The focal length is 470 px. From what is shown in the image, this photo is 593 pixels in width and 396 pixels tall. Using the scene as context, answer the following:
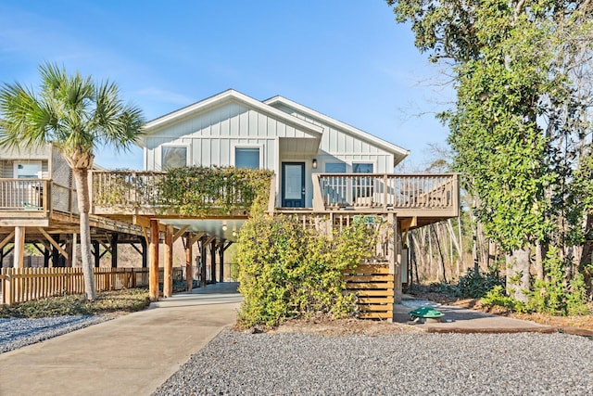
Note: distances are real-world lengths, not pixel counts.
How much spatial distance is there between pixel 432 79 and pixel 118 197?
34.0 feet

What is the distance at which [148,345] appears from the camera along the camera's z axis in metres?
7.12

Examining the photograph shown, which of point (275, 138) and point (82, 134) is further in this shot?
point (275, 138)

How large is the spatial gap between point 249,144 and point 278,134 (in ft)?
2.98

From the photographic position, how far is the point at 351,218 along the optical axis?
9.49 meters

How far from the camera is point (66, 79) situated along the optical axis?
1152 centimetres

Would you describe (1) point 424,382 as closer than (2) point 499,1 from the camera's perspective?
Yes

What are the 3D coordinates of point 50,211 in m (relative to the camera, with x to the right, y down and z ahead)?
(-7.53, 0.43, 14.30)

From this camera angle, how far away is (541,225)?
10.9 metres

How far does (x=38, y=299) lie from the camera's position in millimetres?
11891

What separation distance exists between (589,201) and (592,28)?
3917 mm

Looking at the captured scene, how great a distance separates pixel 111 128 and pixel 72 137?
3.06 feet

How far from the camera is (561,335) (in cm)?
809

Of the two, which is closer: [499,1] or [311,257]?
[311,257]

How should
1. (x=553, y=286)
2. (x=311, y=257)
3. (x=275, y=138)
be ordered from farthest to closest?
(x=275, y=138), (x=553, y=286), (x=311, y=257)

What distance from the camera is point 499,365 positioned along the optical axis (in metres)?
5.73

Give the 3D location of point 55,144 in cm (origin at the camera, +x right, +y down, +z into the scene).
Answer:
(-616, -137, 1191)

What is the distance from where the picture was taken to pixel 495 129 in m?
11.9

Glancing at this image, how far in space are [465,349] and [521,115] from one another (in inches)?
295

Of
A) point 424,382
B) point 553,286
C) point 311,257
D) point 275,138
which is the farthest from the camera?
point 275,138

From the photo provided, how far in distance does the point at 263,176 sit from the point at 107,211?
4222mm

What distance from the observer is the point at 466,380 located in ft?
16.6

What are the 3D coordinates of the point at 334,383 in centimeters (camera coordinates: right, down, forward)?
(40, 195, 492)
